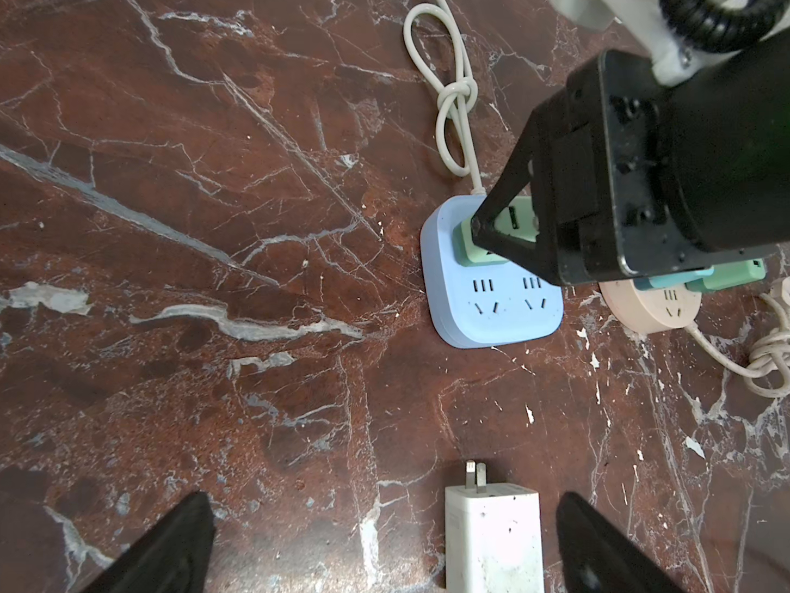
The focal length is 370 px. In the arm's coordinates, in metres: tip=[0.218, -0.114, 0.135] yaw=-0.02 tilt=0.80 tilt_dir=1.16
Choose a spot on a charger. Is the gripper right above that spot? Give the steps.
Charger: pixel (493, 546)
Where the gripper would land: (301, 460)
Error right in the image ≈ 0.106 m
Error up in the image ≈ -0.045 m
Image right, in the arm's axes = (cos(yaw), sin(yaw)) = (cos(-0.02), sin(-0.02)) = (1.000, -0.020)
Image up, in the arm's axes = (-sin(yaw), cos(yaw)) = (0.020, 1.000)
Move = error right * image right + error up * image up = 0.106 * (1.000, -0.020) + (-0.045) * (0.020, 1.000) = (0.105, -0.047) m
New position = tip + move = (0.218, -0.114) + (0.105, -0.047) = (0.323, -0.161) m
Distance to move = sqrt(0.105^2 + (-0.047)^2) = 0.115 m
Lined up (within 0.02 m)? 0.115 >= 0.02, so no
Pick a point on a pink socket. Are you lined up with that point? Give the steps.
Pink socket: pixel (661, 315)
Where the gripper would land: (301, 460)
Error right in the image ≈ 0.287 m
Error up in the image ≈ 0.097 m
Image right, in the arm's axes = (cos(yaw), sin(yaw)) = (cos(-0.02), sin(-0.02)) = (1.000, -0.020)
Image up, in the arm's axes = (-sin(yaw), cos(yaw)) = (0.020, 1.000)
Move = error right * image right + error up * image up = 0.287 * (1.000, -0.020) + 0.097 * (0.020, 1.000) = (0.289, 0.091) m
New position = tip + move = (0.218, -0.114) + (0.289, 0.091) = (0.507, -0.023) m
Distance to move = sqrt(0.289^2 + 0.091^2) = 0.303 m
Lined up (within 0.02 m)? 0.303 >= 0.02, so no
